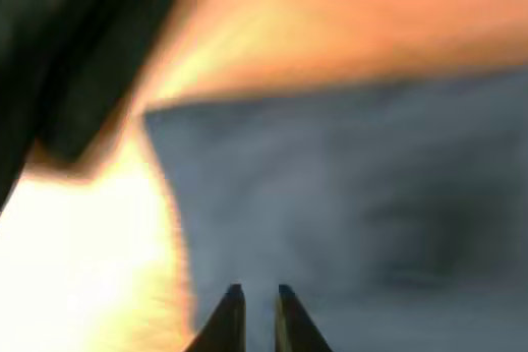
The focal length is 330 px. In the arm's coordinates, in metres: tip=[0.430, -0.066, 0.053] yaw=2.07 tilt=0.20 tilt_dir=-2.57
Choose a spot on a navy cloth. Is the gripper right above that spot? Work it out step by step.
Navy cloth: at (395, 204)
Spot straight below the gripper: (263, 218)
Offset right in the image ≈ 0.063 m
Offset up in the image ≈ 0.008 m
Image right, in the arm's axes = (cos(yaw), sin(yaw)) = (cos(2.07), sin(2.07)) = (-0.479, 0.878)
Image up, in the arm's axes = (-sin(yaw), cos(yaw)) = (-0.878, -0.479)
Move = offset right · image right + offset up · image up = 0.063 · (-0.479, 0.878) + 0.008 · (-0.878, -0.479) = (-0.037, 0.051) m
Goal = tip + move = (0.430, -0.066) + (-0.037, 0.051) = (0.393, -0.015) m
Distance to move = √((-0.037)² + 0.051²) = 0.063 m
Lined up (within 0.02 m)? 0.063 ≥ 0.02, so no
